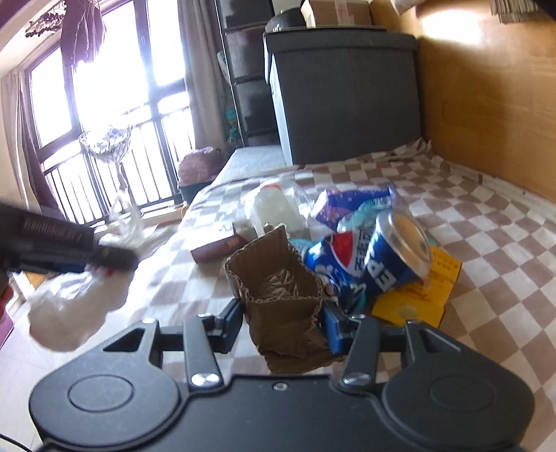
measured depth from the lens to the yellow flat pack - 172 mm
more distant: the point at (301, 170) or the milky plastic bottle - the point at (301, 170)
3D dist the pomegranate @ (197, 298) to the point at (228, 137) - not in this picture
